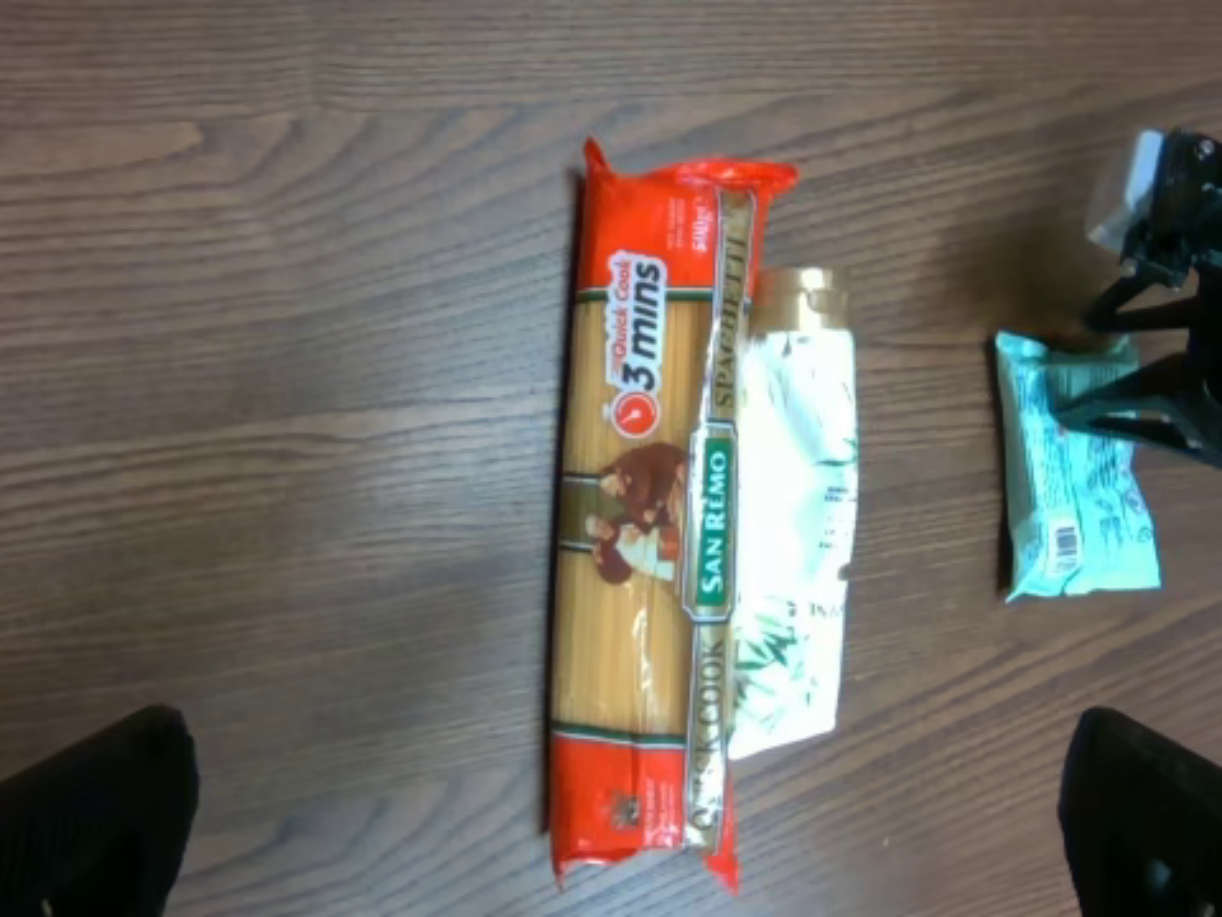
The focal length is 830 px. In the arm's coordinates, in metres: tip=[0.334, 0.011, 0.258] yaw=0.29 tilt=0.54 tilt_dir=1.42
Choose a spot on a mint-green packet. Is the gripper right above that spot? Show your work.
Mint-green packet: pixel (1078, 510)
Spot straight below the gripper: (458, 552)
Error right in the image ~ 0.297 m
Error up in the image ~ 0.021 m
Image right, in the arm's axes = (cos(yaw), sin(yaw)) = (cos(0.29), sin(0.29)) = (0.958, 0.286)
Image up, in the arm's axes = (-sin(yaw), cos(yaw)) = (-0.286, 0.958)
Move = error right * image right + error up * image up = 0.297 * (0.958, 0.286) + 0.021 * (-0.286, 0.958) = (0.279, 0.105) m
New position = tip + move = (0.334, 0.011) + (0.279, 0.105) = (0.613, 0.116) m
Length of the move = sqrt(0.279**2 + 0.105**2) = 0.298 m
Lined up (within 0.02 m)? 0.298 >= 0.02, so no
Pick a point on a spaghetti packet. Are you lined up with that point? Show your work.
Spaghetti packet: pixel (675, 217)
Spot straight below the gripper: (458, 552)
Error right in the image ~ 0.081 m
Error up in the image ~ 0.138 m
Image right, in the arm's axes = (cos(yaw), sin(yaw)) = (cos(0.29), sin(0.29)) = (0.958, 0.286)
Image up, in the arm's axes = (-sin(yaw), cos(yaw)) = (-0.286, 0.958)
Move = error right * image right + error up * image up = 0.081 * (0.958, 0.286) + 0.138 * (-0.286, 0.958) = (0.038, 0.155) m
New position = tip + move = (0.334, 0.011) + (0.038, 0.155) = (0.372, 0.166) m
Length of the move = sqrt(0.038**2 + 0.155**2) = 0.160 m
Lined up (within 0.02 m)? 0.160 >= 0.02, so no
